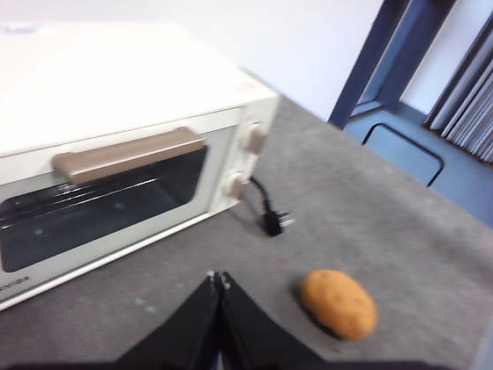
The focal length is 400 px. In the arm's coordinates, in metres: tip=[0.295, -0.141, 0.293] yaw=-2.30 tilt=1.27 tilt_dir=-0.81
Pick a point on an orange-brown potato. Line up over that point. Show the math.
Orange-brown potato: pixel (337, 301)
Going straight down, the gripper lands: below the picture
Gap right in the picture: about 0.195 m
Gap up in the picture: about 0.214 m
Picture right, in the arm's axes = (cos(yaw), sin(yaw)) = (cos(-2.30), sin(-2.30)) = (-0.666, -0.746)
Picture up, in the arm's axes = (-sin(yaw), cos(yaw)) = (0.746, -0.666)
Move = gap right * picture right + gap up * picture up = 0.195 * (-0.666, -0.746) + 0.214 * (0.746, -0.666) = (0.030, -0.288) m
Goal = tip + move = (0.295, -0.141) + (0.030, -0.288) = (0.325, -0.429) m
Distance to move = sqrt(0.030^2 + (-0.288)^2) = 0.290 m
Lined up already (within 0.02 m)? 0.290 >= 0.02, so no
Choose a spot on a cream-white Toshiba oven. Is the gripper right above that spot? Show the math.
Cream-white Toshiba oven: pixel (90, 148)
Going straight down, the gripper lands: below the picture
Gap right in the picture: about -0.085 m
Gap up in the picture: about 0.199 m
Picture right, in the arm's axes = (cos(yaw), sin(yaw)) = (cos(-2.30), sin(-2.30)) = (-0.666, -0.746)
Picture up, in the arm's axes = (-sin(yaw), cos(yaw)) = (0.746, -0.666)
Move = gap right * picture right + gap up * picture up = -0.085 * (-0.666, -0.746) + 0.199 * (0.746, -0.666) = (0.205, -0.069) m
Goal = tip + move = (0.295, -0.141) + (0.205, -0.069) = (0.500, -0.210) m
Distance to move = sqrt(0.205^2 + (-0.069)^2) = 0.216 m
Lined up (within 0.02 m)? 0.216 >= 0.02, so no
